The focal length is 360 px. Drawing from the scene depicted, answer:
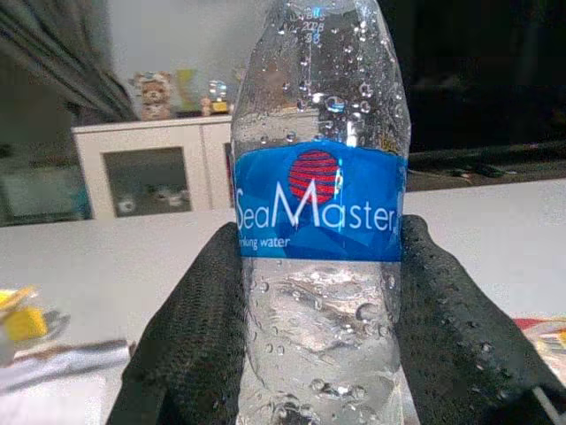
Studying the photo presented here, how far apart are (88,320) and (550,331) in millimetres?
436

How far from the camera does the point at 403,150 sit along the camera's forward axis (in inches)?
3.50

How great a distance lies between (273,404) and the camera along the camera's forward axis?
8.4cm

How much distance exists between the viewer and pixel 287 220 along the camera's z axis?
79 millimetres

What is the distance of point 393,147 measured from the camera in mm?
85

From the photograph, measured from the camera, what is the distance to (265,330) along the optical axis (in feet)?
0.276

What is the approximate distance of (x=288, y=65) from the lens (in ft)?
0.288

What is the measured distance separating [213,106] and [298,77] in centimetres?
127.8

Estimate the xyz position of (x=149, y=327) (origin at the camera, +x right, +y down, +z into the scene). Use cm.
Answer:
(-2.5, 2.1, 6.6)

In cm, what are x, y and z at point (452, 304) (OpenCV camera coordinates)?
(3.0, 1.7, 6.3)

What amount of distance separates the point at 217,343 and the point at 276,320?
0.075 ft

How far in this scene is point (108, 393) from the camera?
268 mm

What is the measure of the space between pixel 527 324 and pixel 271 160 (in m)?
0.315

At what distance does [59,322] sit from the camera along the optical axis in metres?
0.384

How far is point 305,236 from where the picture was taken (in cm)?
7.8

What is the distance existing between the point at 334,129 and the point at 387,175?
0.016m

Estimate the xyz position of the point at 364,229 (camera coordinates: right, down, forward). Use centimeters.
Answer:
(1.8, 0.4, 7.8)

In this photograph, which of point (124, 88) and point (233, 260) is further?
point (124, 88)

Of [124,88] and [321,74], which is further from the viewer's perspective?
[124,88]

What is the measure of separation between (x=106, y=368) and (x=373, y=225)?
0.303 m

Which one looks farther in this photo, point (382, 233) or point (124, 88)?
point (124, 88)
